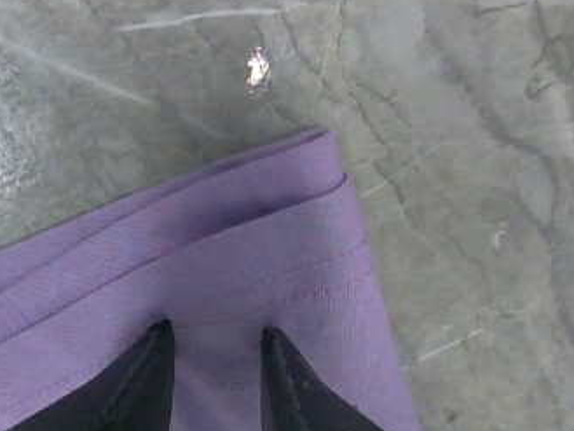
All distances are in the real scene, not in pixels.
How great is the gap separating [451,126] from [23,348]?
104 mm

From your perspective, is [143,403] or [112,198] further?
[112,198]

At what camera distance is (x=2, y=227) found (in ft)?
0.456

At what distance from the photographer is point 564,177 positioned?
0.511ft

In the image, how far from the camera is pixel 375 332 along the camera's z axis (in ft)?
0.511

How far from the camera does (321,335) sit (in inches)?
6.04

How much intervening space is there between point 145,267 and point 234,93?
0.041 m

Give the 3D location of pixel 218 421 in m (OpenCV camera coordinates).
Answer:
(-0.016, 0.048, 0.155)

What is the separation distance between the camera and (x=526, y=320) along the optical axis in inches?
6.43

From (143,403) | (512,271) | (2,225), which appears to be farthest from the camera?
(512,271)

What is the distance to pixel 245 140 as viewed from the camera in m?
0.143

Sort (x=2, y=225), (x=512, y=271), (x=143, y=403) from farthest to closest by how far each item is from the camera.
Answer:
(x=512, y=271), (x=2, y=225), (x=143, y=403)

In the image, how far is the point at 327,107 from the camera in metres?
0.144

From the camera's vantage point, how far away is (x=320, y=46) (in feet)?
0.460

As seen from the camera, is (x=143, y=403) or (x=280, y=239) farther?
(x=280, y=239)

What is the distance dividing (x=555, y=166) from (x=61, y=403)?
0.116 meters

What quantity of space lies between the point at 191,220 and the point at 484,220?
0.065 metres

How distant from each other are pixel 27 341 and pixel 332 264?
0.068 meters

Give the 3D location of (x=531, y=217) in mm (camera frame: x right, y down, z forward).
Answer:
(55, 1, 157)

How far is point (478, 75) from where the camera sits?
147 millimetres

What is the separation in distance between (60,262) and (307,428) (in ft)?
0.246

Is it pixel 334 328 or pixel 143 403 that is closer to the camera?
pixel 143 403

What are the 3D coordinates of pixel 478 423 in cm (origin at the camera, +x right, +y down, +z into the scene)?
(4.7, 5.1, 16.8)
